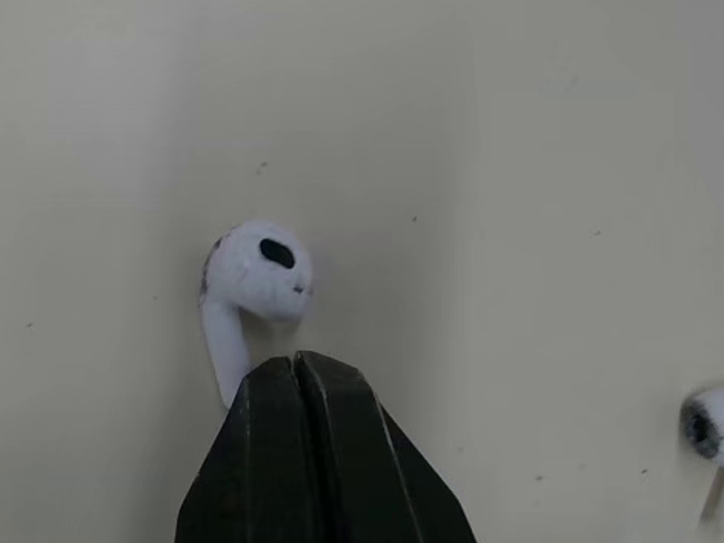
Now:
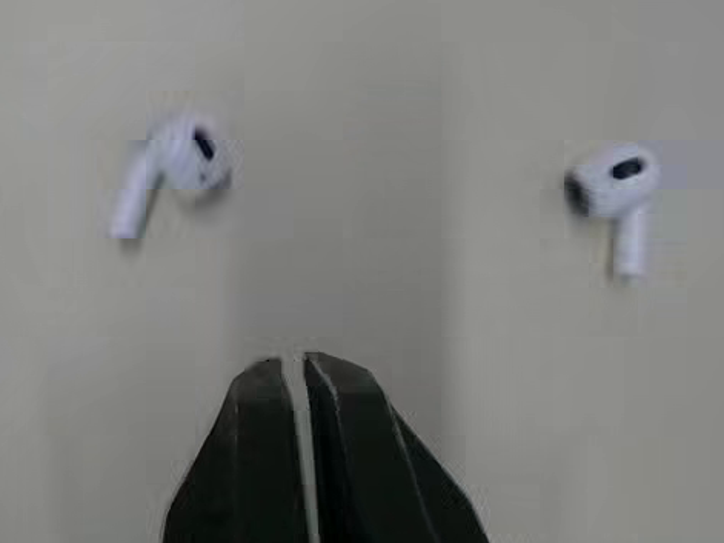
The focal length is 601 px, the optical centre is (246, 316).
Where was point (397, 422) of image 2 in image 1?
on the gripper
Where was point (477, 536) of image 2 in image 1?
on the gripper
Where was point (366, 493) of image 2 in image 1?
on the gripper
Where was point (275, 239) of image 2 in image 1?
hidden
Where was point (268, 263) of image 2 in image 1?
hidden
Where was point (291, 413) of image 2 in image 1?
on the gripper
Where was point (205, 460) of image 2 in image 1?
on the gripper
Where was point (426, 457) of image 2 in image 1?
on the gripper
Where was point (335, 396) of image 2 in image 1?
on the gripper
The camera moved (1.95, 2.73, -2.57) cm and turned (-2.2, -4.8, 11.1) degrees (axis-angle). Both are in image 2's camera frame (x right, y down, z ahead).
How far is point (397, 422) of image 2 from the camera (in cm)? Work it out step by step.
Same point in image 1: it moves with the camera, so can't triangulate
Depth ≈ 7.6 cm
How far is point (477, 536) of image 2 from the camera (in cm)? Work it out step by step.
Same point in image 1: it moves with the camera, so can't triangulate
Depth ≈ 6.5 cm
